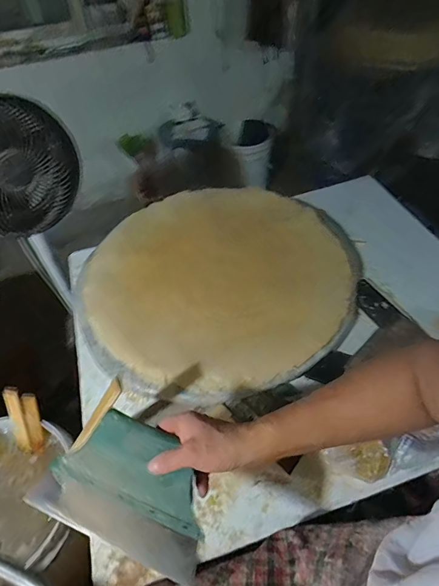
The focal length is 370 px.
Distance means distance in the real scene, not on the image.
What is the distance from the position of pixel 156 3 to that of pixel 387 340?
197.0 centimetres

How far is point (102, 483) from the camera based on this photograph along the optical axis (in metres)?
0.420

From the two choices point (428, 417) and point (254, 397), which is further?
point (254, 397)

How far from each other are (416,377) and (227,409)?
1.354 feet

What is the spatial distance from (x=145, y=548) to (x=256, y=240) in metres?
0.709

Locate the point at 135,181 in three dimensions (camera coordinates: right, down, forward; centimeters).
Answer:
(-49.6, -66.1, 219.8)

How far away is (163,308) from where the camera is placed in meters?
0.836

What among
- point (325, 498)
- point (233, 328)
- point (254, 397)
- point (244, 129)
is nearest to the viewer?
point (325, 498)

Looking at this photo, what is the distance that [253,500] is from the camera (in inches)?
24.14

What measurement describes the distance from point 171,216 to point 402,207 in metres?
0.675

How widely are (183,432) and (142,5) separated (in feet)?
7.038

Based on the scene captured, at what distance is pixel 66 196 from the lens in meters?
0.894

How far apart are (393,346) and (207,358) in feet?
1.257

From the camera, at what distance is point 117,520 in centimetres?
40.4

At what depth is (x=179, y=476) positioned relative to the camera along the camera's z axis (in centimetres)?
41.7

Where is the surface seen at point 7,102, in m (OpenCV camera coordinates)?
(-0.413, -0.371, 0.725)

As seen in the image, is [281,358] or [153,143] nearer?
[281,358]

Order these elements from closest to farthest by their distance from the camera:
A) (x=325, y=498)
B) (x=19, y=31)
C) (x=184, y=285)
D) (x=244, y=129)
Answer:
(x=325, y=498) < (x=184, y=285) < (x=19, y=31) < (x=244, y=129)

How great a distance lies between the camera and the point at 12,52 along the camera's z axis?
5.953 feet

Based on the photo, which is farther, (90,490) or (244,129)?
(244,129)

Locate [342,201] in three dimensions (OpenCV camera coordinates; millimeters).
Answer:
(409, -304, 1232)

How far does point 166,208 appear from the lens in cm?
108.1

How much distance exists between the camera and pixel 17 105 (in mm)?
740
